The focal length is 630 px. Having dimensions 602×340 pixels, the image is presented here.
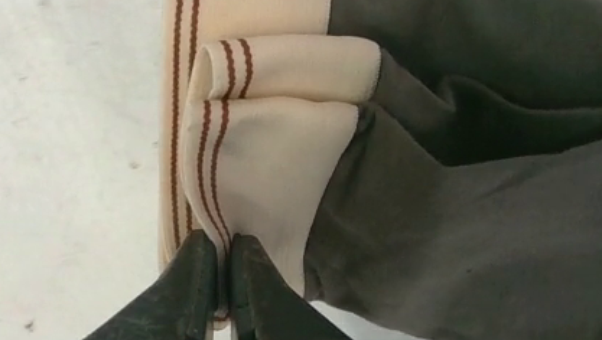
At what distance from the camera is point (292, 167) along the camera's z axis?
0.134 metres

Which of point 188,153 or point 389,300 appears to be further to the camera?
point 389,300

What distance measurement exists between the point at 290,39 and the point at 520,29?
0.160 feet

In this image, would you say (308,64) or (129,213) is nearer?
(308,64)

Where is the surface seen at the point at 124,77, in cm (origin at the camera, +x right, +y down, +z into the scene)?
(-4.8, -2.6, 16.8)

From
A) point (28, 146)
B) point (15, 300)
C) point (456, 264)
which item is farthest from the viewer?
point (15, 300)

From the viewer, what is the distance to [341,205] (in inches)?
5.63

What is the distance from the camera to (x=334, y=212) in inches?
5.66

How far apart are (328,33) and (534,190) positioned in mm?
57

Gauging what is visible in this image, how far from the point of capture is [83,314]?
8.40 inches

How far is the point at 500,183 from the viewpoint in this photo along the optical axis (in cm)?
14.2

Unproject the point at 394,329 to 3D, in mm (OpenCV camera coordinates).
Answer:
(23, 40, 160)

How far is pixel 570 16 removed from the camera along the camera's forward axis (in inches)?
5.30

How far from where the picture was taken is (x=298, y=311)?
0.313 ft

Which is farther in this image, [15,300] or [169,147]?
[15,300]

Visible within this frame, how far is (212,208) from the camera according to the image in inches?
5.27

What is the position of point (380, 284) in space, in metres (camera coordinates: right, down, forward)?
(0.018, 0.027, 0.152)

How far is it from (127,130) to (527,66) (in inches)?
4.12

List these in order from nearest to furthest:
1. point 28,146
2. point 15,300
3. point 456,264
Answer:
point 456,264, point 28,146, point 15,300

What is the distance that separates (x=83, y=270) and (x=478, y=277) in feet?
0.414

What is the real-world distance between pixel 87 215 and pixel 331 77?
4.08 inches

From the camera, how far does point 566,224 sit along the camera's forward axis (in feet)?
0.475

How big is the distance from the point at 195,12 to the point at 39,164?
9.0 centimetres
